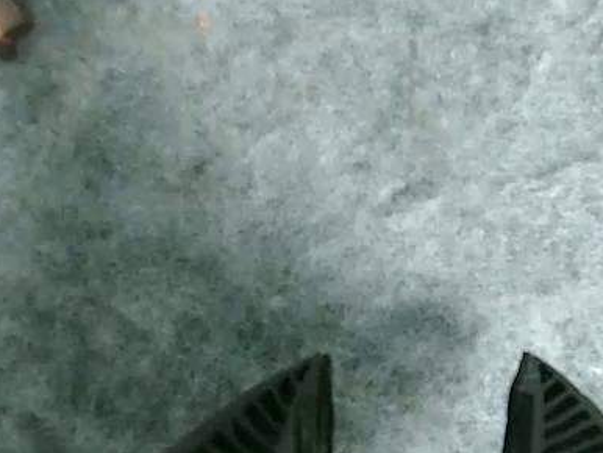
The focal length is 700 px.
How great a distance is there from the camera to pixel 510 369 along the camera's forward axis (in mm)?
141

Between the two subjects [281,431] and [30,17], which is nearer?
[281,431]

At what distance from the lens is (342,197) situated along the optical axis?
5.89 inches

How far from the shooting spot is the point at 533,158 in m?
0.149

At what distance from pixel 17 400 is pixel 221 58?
8.1 cm

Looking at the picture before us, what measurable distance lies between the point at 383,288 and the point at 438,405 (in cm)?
2.6

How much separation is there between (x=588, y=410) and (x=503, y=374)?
0.128 ft

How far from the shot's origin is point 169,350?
14.5 cm

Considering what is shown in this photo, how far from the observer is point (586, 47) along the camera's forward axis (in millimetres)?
155

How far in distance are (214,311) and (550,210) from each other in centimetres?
7.4

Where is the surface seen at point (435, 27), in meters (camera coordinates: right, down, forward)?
(0.030, -0.045, 0.157)

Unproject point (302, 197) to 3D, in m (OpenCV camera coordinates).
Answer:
(0.000, -0.006, 0.150)

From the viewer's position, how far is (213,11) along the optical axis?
15.9 cm

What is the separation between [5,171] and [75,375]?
0.045 metres

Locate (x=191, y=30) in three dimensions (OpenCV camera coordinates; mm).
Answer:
(-24, -42, 159)

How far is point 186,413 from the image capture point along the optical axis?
5.60 inches

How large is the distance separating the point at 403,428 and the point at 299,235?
4.5 centimetres

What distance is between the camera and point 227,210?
150mm

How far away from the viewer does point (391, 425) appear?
0.140 metres

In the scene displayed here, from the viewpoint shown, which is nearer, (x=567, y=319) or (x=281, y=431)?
(x=281, y=431)

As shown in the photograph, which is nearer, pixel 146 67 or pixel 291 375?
pixel 291 375
